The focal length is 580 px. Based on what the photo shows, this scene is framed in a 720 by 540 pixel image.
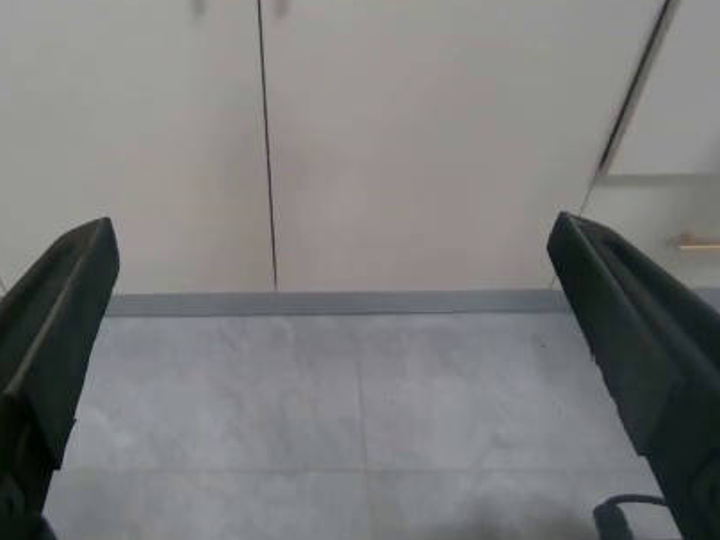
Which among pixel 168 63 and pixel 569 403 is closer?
pixel 168 63

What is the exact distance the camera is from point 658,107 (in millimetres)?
725

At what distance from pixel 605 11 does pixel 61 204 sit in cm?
68.9

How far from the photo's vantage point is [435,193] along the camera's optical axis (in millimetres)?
789

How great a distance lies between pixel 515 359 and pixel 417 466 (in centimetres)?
26.0

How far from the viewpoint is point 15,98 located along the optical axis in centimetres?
62.6

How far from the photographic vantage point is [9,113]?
638 mm

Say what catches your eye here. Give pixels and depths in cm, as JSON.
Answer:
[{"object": "double doors", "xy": [259, 95], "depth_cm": 66.1}, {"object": "floor", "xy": [314, 416], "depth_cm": 88.8}]

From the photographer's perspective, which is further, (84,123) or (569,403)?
(569,403)

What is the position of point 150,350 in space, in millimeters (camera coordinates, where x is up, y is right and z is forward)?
(-136, -355, 952)

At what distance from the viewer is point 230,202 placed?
0.769 metres

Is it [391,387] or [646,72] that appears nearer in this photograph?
[646,72]

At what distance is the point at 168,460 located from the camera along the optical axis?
81.7 cm

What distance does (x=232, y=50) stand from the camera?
0.620 meters

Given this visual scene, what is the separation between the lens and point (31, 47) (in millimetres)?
587

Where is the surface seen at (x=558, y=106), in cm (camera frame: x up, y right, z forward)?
(19.4, 23.2, 70.9)

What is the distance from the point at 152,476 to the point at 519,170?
65.4 cm

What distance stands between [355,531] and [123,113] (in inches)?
23.88
